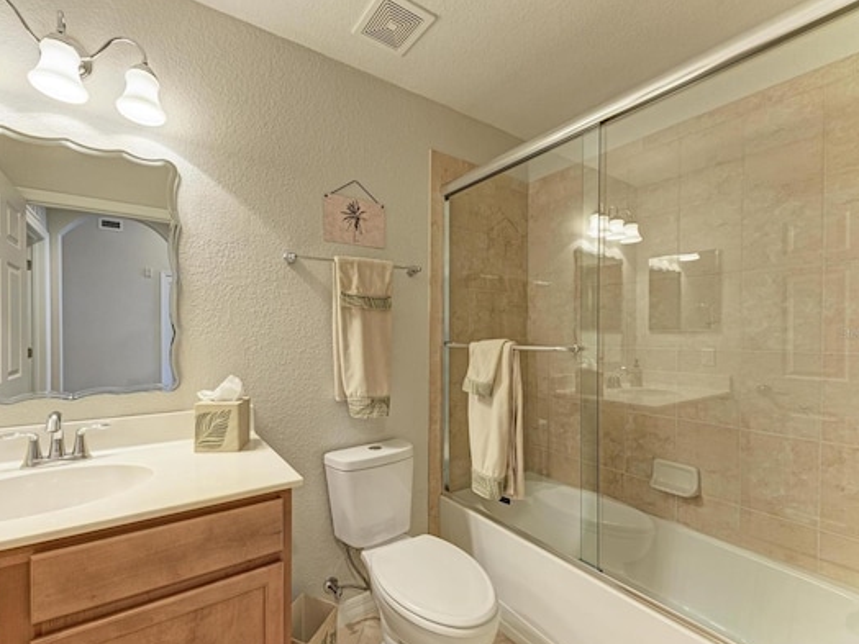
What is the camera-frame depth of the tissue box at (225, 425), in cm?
118.1
